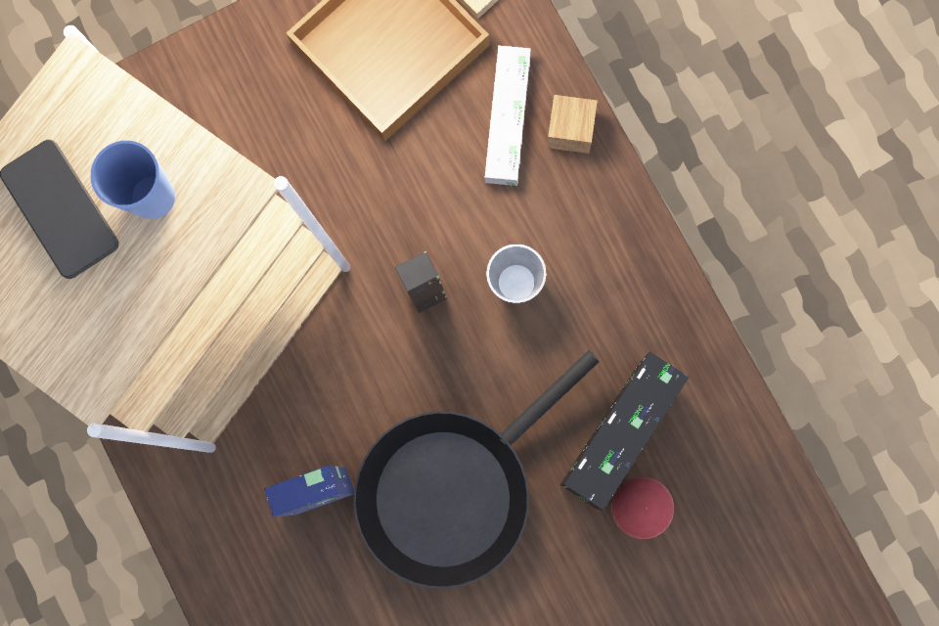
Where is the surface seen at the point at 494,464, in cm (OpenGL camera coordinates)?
(3.5, -21.1, -185.5)

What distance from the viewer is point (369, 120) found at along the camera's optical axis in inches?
74.58

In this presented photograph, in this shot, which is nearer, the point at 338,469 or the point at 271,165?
the point at 338,469

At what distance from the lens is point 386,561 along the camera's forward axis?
1.809m

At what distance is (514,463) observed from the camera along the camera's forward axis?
182.2 cm

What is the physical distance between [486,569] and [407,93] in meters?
0.690

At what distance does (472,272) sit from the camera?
189.7cm

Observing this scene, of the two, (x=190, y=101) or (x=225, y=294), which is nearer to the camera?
(x=225, y=294)

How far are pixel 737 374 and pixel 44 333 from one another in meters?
0.952

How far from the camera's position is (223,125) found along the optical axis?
194.0 cm

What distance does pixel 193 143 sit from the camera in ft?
4.589

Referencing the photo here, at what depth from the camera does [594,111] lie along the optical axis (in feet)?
6.101

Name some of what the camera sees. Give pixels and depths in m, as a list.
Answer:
- cup (132, 180): 1.378 m
- box (508, 115): 1.890 m

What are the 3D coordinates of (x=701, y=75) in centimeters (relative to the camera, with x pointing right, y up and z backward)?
(47.3, 48.3, -270.5)

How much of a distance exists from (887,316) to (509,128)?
1100 mm

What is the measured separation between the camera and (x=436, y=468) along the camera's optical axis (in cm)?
185.8

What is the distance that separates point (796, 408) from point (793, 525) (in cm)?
80.6

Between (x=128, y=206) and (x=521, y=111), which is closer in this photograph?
(x=128, y=206)
